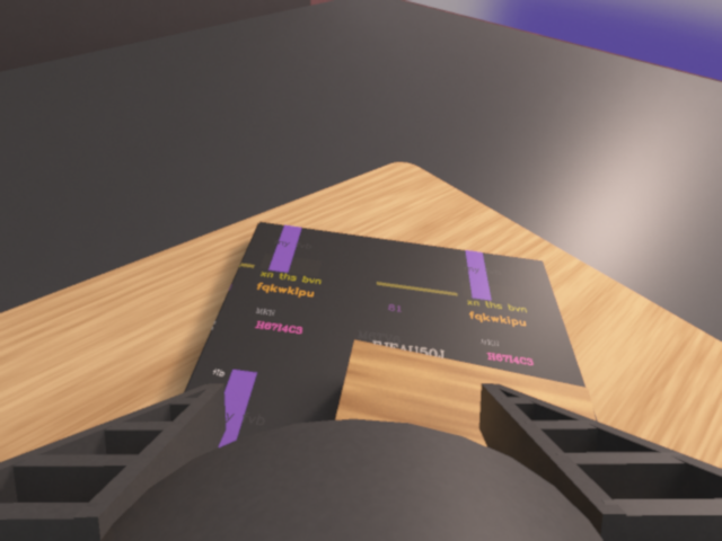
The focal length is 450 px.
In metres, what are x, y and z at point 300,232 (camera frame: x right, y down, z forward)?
(-0.029, -0.018, 0.214)

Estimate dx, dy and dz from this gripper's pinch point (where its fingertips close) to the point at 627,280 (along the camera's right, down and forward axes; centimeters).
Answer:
(14.0, -3.0, 11.9)

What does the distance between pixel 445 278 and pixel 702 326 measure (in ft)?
0.42

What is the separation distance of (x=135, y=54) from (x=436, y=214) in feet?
1.05

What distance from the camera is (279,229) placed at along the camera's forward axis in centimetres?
21.4

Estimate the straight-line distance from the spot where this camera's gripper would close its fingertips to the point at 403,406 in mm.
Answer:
19

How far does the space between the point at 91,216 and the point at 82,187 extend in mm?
29

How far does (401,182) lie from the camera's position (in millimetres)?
279

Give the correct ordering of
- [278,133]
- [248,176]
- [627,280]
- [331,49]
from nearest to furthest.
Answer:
[627,280], [248,176], [278,133], [331,49]

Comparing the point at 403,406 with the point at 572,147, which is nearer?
the point at 403,406

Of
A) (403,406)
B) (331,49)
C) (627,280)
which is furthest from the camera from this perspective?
(331,49)

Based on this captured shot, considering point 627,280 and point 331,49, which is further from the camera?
point 331,49

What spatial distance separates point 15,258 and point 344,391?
0.548ft

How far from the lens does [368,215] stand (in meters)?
0.25

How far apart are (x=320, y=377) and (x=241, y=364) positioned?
2.8 cm

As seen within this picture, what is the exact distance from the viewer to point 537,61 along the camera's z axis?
518mm

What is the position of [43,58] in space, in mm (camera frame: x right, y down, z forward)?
(-329, -220, 467)

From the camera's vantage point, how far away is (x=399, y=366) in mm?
136

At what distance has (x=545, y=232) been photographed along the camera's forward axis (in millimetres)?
258

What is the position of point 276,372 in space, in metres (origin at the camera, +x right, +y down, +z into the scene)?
(-0.029, 0.035, 0.155)

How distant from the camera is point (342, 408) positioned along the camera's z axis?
0.12 m

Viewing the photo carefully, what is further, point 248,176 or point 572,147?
point 572,147

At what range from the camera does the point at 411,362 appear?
13.8 centimetres

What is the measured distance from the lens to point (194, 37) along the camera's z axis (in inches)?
17.57

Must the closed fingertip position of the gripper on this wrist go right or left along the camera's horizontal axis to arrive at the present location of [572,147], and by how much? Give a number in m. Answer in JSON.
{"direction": "right", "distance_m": 0.167}

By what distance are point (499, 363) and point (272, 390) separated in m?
0.08
